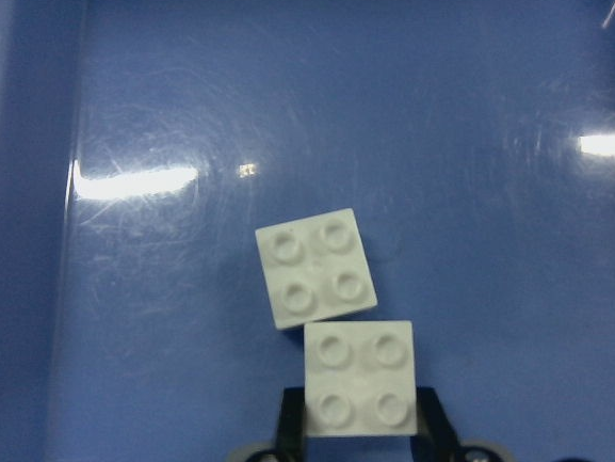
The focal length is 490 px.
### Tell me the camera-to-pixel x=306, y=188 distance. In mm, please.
178

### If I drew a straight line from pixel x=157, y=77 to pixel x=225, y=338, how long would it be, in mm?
101

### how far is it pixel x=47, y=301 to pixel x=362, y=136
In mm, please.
122

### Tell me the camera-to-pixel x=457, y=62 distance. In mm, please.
190

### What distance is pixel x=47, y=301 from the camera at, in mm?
165

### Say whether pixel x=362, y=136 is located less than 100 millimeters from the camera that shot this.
no

